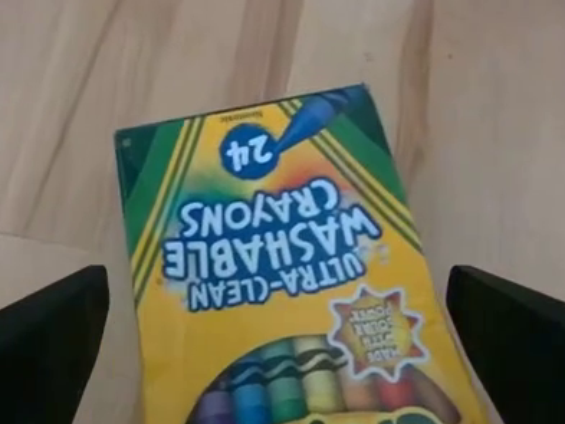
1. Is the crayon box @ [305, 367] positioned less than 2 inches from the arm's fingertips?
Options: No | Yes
Yes
